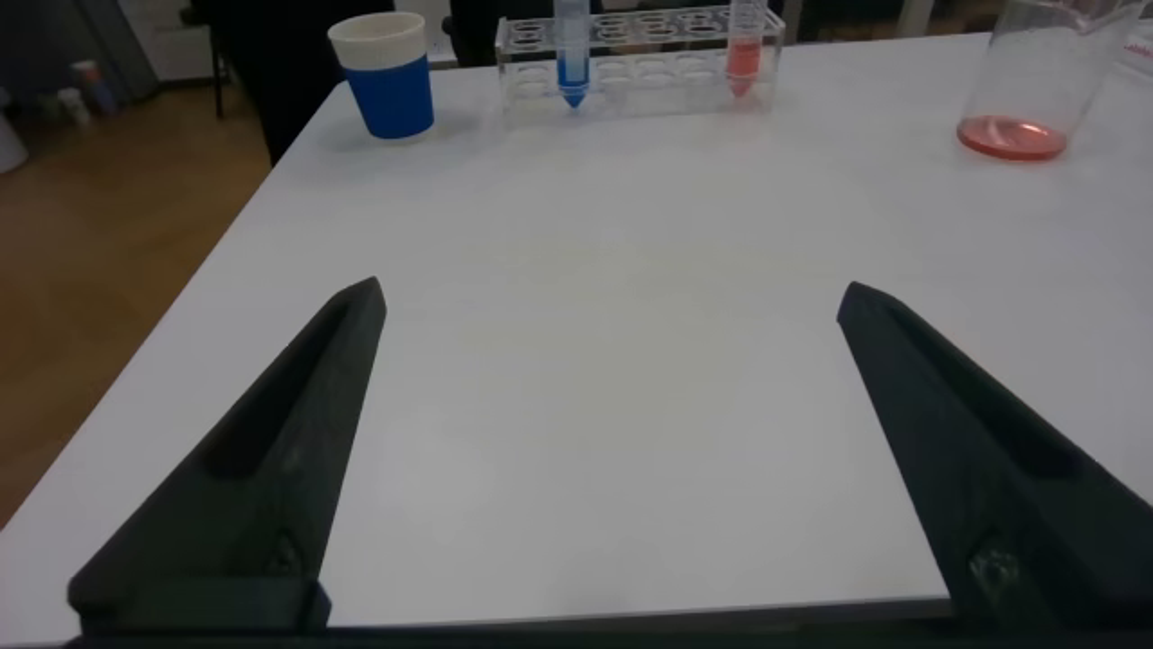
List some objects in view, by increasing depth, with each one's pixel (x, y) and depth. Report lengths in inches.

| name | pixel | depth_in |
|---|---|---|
| clear glass beaker | [1045, 62] | 14.8 |
| blue and white paper cup | [382, 56] | 17.6 |
| test tube with red liquid | [748, 67] | 19.4 |
| test tube with blue liquid | [571, 92] | 19.7 |
| clear plastic tube rack | [694, 60] | 22.9 |

